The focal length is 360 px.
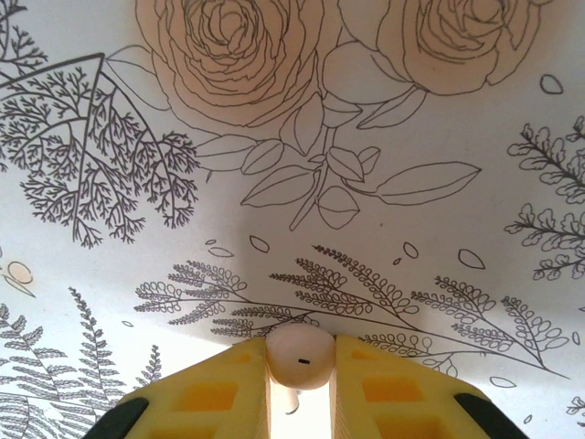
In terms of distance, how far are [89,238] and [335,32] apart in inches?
3.05

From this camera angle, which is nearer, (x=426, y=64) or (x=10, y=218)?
(x=426, y=64)

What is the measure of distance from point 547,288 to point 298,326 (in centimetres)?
5.7

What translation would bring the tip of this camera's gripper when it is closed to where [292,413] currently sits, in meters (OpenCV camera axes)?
(-0.002, 0.022, 0.012)

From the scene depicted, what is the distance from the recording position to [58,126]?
8.1 centimetres

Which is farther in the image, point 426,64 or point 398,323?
point 398,323

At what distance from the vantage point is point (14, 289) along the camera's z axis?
103mm

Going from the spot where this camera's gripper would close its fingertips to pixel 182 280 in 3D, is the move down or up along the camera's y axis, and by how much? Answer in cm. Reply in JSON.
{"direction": "up", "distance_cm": 2.0}

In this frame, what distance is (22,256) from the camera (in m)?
0.098

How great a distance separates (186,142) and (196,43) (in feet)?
0.066

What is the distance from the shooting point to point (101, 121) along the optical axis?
0.260ft

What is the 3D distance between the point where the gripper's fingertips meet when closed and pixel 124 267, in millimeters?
52

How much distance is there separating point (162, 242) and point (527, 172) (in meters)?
0.083

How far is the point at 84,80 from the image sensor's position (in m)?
0.076

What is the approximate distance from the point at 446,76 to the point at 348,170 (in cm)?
2.5

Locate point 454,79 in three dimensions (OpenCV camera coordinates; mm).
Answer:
(30, -26, 66)

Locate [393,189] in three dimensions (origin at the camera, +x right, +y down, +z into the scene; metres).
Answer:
(0.021, -0.006, 0.075)

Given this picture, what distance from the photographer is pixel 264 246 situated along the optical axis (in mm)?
85

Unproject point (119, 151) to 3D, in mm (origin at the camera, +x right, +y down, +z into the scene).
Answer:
(-40, -16, 81)

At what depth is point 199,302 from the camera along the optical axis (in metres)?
0.094

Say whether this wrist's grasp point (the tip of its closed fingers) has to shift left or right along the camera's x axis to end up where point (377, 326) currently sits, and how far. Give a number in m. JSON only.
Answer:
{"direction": "right", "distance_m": 0.019}

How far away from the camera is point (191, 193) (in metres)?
0.083

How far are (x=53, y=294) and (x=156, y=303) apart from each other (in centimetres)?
3.2

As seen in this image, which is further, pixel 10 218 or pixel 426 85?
pixel 10 218

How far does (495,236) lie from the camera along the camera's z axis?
0.076 metres
